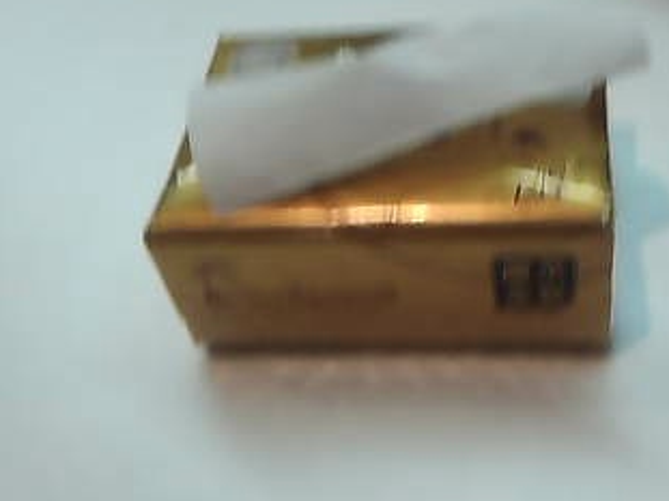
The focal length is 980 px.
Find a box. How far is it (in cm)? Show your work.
Position in the image: (467, 241)
Endpoints: (153, 217), (611, 217)
Apparent span = 611 − 153 = 458 px
Physical span ≈ 12.8 cm
Distance = focal length × physical span ÷ apparent span = 980 × 12.8 ÷ 458 = 27.4 cm
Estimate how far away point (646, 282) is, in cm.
32.1
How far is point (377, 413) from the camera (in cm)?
29.8
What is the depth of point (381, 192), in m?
0.273
